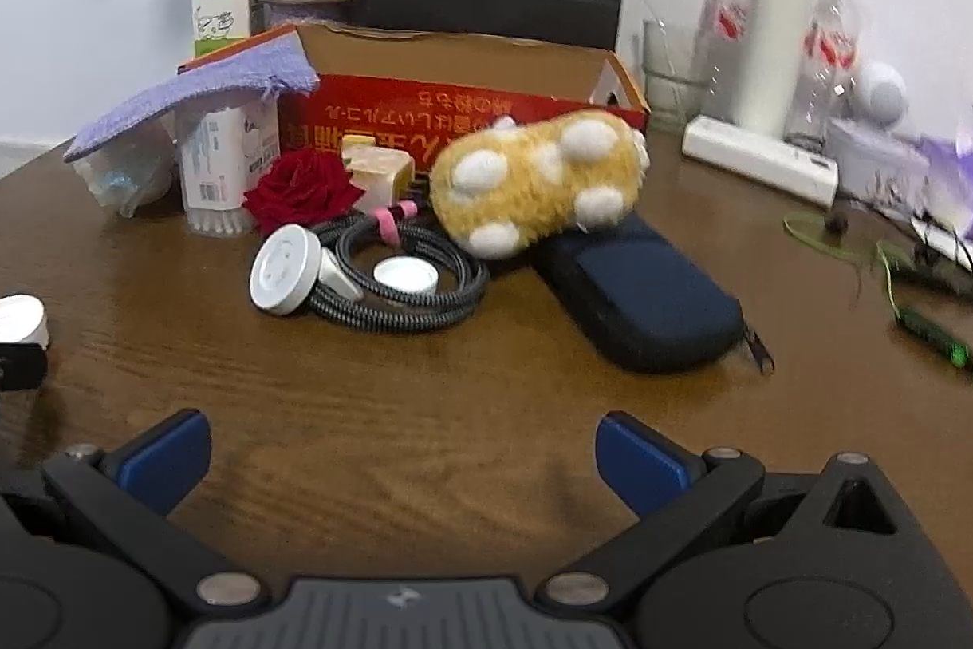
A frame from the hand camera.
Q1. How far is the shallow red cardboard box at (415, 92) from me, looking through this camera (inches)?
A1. Somewhere near 14.5 inches.

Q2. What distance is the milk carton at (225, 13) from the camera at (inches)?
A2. The depth is 24.8 inches.

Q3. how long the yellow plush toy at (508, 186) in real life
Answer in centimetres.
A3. Best guess, 10.4 centimetres.

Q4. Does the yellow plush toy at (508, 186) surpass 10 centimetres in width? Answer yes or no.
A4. no

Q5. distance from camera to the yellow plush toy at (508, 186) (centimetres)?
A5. I'd estimate 26.3 centimetres.

